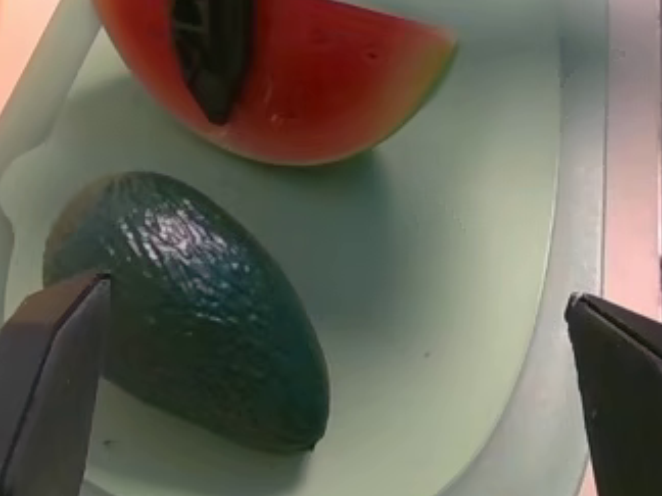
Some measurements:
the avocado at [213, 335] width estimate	4.8 centimetres.
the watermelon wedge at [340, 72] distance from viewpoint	21.6 centimetres.
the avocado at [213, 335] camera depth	18.8 centimetres.
